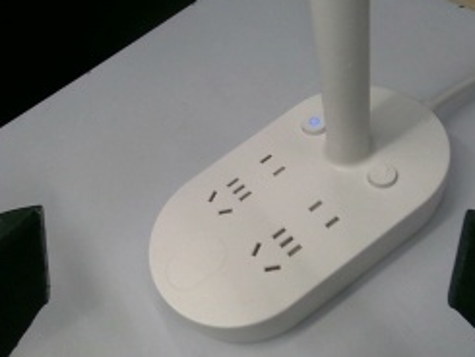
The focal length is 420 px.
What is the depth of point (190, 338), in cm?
23.4
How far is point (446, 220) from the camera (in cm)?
22.7
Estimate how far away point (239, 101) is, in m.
0.329
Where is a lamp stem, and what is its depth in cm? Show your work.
Pixel: (344, 51)
Edge pixels: (321, 60), (370, 59)
Size in pixels = √((370 − 321)² + (60 − 59)²) = 49 px
True size ≈ 2.1 cm
Distance = focal length × true size / size in pixels = 420 × 2.1 / 49 = 18.0 cm
